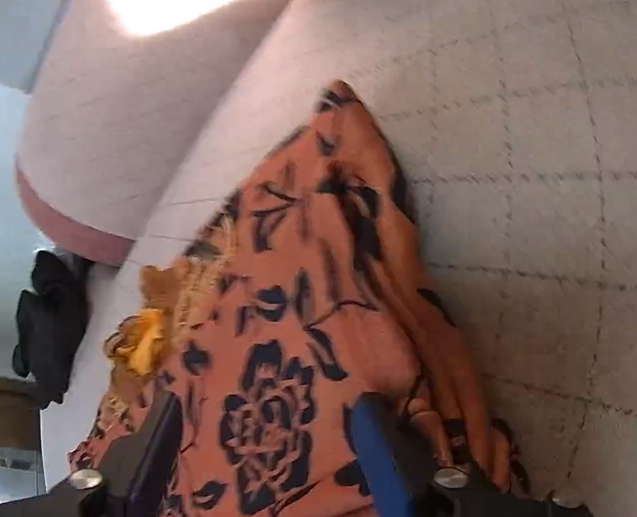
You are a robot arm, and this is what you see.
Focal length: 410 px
the surface at (1, 319) camera depth ... 94.7cm.
lens-to-surface at (407, 53) distance ... 18.7cm.
camera range to the surface at (516, 368) ... 11.7cm.
the surface at (383, 163) depth from viewpoint ... 15.3cm.
camera range to the surface at (236, 323) ... 19.8cm.
camera-nearest of the surface at (128, 221) and the surface at (184, 38) ... The surface at (184, 38).
